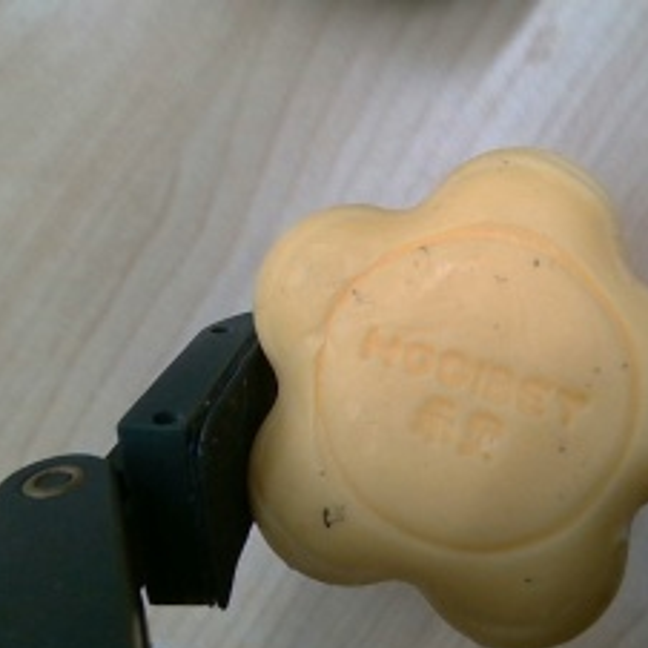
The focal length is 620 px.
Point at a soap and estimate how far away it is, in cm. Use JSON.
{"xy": [508, 394], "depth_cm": 6.3}
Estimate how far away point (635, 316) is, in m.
0.065
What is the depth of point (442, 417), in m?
0.064
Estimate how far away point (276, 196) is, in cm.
13.8
